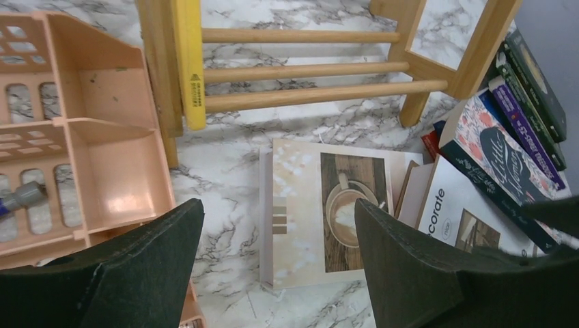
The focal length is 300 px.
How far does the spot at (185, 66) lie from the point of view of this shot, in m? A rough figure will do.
About 0.18 meters

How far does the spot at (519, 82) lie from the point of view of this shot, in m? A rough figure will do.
About 0.53 meters

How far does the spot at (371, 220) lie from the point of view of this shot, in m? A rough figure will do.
About 0.12 meters

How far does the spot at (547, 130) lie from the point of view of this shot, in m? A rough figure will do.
About 0.54 meters

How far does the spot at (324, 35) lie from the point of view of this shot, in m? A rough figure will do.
About 0.37 meters

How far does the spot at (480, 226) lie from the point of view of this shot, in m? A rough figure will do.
About 0.37 meters

